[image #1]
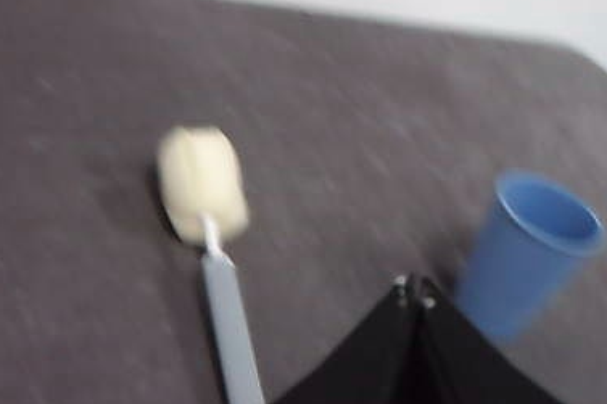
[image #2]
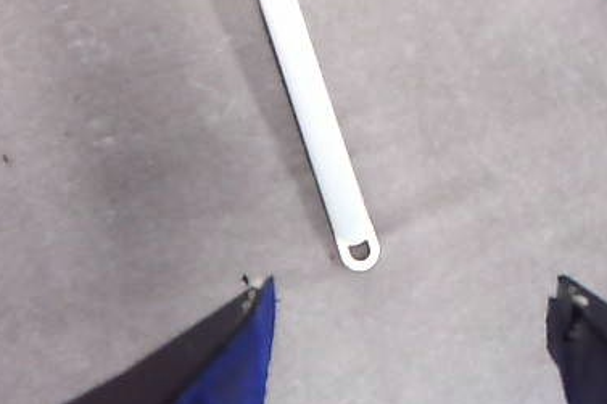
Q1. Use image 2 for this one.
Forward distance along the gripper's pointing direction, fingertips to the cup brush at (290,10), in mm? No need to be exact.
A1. 274 mm

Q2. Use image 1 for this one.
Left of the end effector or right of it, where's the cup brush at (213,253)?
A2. Left

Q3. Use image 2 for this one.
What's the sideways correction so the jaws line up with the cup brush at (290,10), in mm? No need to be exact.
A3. Left 66 mm

